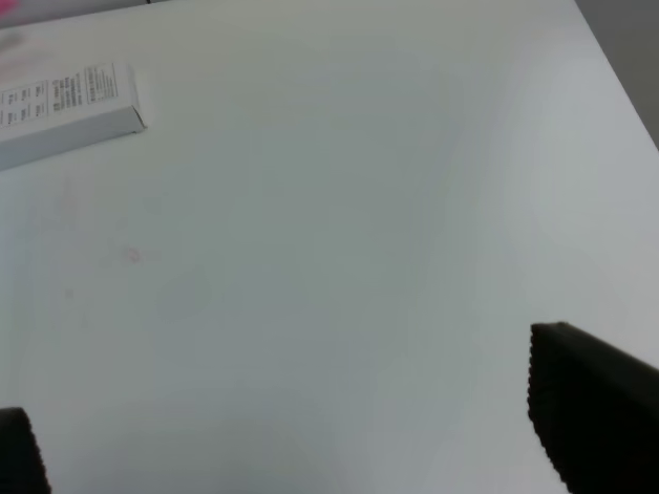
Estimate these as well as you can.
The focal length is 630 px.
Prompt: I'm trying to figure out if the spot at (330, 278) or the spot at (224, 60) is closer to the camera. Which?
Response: The spot at (330, 278)

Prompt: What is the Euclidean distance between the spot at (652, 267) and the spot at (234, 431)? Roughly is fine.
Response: ~30 cm

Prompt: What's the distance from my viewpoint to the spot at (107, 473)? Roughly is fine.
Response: ~38 cm

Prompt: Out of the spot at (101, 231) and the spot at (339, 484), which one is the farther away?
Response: The spot at (101, 231)

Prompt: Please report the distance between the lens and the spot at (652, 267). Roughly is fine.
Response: ~43 cm

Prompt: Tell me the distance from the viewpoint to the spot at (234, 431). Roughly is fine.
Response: ~38 cm

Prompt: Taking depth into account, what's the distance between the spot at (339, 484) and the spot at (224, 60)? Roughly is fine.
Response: ~41 cm

